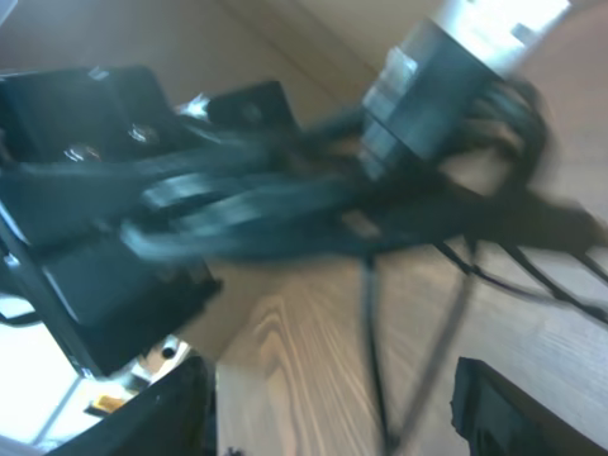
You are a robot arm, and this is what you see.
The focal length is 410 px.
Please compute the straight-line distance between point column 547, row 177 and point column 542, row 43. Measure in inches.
10 in
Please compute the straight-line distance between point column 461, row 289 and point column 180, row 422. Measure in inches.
14 in
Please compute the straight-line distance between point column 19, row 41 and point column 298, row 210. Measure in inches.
40 in
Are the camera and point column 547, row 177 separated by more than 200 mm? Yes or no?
yes
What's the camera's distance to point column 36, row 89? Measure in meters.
0.15 m
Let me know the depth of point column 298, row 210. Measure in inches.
4 in
